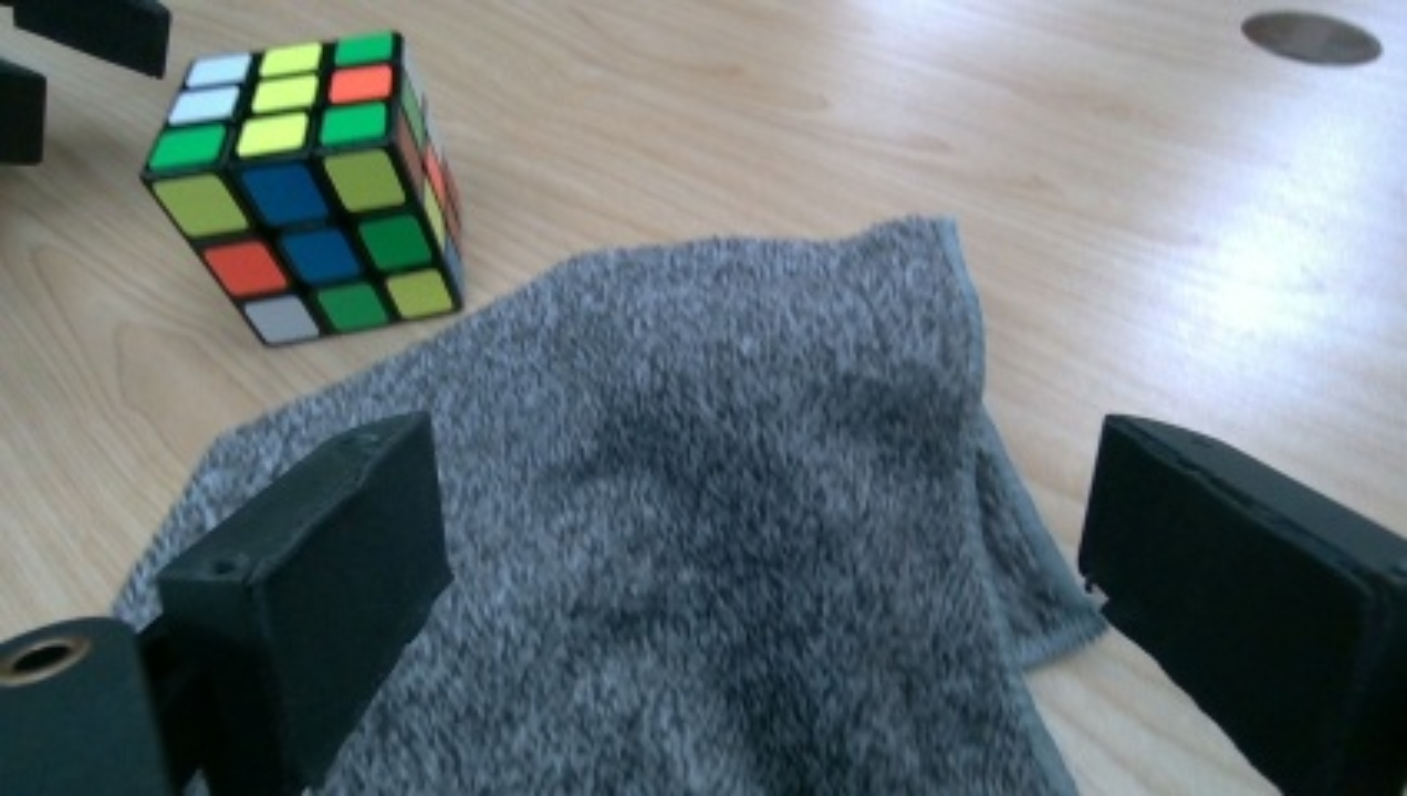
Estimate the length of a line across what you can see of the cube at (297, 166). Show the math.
True size: about 7.4 cm
Edge pixels: (277, 51), (327, 332)
Apparent size = sqrt((327 - 277)^2 + (332 - 51)^2) = 285 px
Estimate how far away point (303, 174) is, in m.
0.164
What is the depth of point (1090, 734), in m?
0.134
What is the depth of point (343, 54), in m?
0.187
